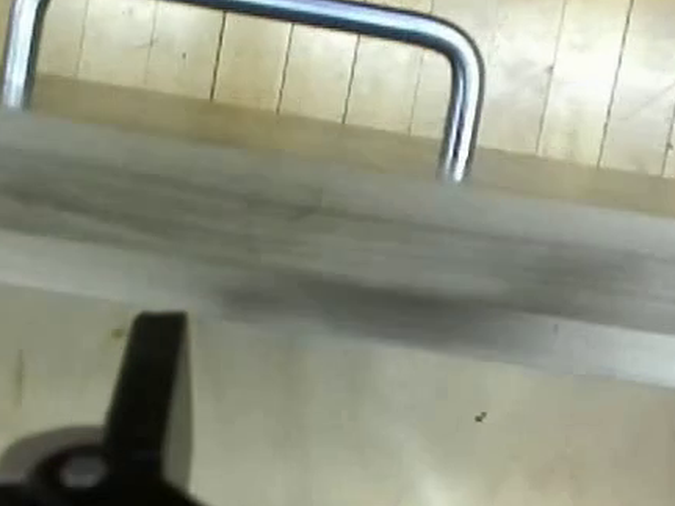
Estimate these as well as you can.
Distance from camera to pixel x=151, y=326: does it exceed 23 centimetres? (Y/N)
N
Find the distance between pixel x=306, y=293 and pixel x=259, y=466. Don't use digits.
Twelve centimetres
Straight-line distance, pixel x=534, y=299 to pixel x=321, y=240? Don't use digits.
Four centimetres
Need the closer of pixel x=306, y=293 and pixel x=259, y=466 to the camera.
Pixel x=306, y=293
